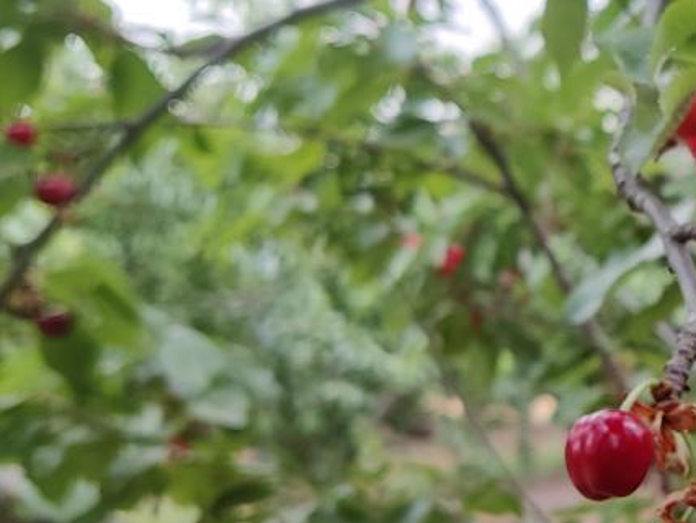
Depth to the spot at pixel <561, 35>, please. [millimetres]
357 millimetres.

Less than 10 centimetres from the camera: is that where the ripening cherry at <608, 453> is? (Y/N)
N.

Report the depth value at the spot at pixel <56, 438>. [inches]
19.4 inches.

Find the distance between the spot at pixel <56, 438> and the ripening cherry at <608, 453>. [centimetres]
32.2 centimetres.

